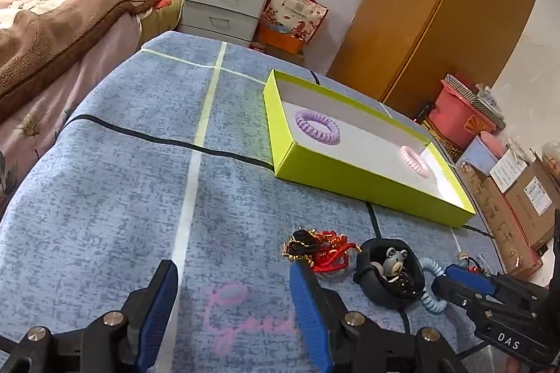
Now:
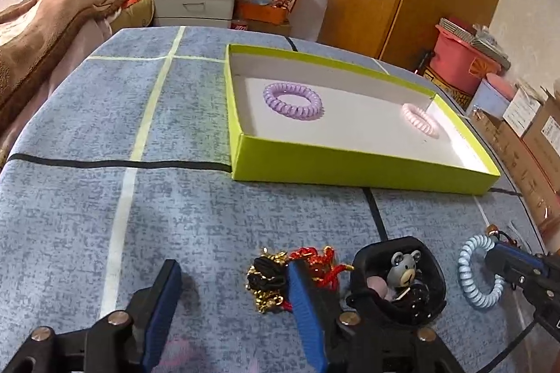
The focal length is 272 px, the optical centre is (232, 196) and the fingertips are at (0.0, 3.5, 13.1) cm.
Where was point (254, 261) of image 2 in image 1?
[293, 234]
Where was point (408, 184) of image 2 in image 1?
[400, 206]
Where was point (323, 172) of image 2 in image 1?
[340, 184]
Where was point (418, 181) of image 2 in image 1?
[407, 205]
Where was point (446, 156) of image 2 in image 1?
[432, 191]
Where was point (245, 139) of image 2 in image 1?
[295, 145]
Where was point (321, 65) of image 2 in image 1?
[341, 102]
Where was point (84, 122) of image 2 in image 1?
[150, 105]
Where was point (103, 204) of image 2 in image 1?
[176, 173]
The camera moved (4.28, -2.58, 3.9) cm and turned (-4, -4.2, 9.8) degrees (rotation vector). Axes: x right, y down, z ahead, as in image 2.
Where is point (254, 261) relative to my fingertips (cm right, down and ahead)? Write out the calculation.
Same point in image 1: (293, 234)
Lens distortion: small
Corrected for the turn = (293, 234) rotated by (4, 4.2, -9.8) degrees = (318, 203)
Parallax in x = 318 − 254 = 64 px
Pixels from centre = 318 − 232 = 86 px
Depth = (focal length × move right − pixels from centre × move ahead) / parallax = (272 × 4.28 − 86 × 3.9) / 64 = (1164.16 − 335.4) / 64 = 828.76 / 64 = 12.9 cm
Right of the camera = (x − centre x) × depth / focal length = (254 − 232) × 12.9 / 272 = 1.0 cm
Down from the camera = (y − centre y) × depth / focal length = (261 − 196) × 12.9 / 272 = 3.1 cm
Offset = (right, down, depth) − fingertips = (1.0, 3.1, 12.9) − (0.0, 3.5, 13.1) = (1.0, -0.4, -0.2) cm
If I closed now, would that point be between the fingertips? yes
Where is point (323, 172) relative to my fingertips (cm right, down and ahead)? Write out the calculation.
Same point in image 1: (340, 184)
Lens distortion: too large to triangulate
Depth ≈ 15.7 cm
Right of the camera ≈ 5.5 cm
Down from the camera ≈ -1.4 cm
Offset = (right, down, depth) − fingertips = (5.5, -1.4, 15.7) − (0.0, 3.5, 13.1) = (5.5, -4.9, 2.6) cm
If I closed now, would that point be between the fingertips? no
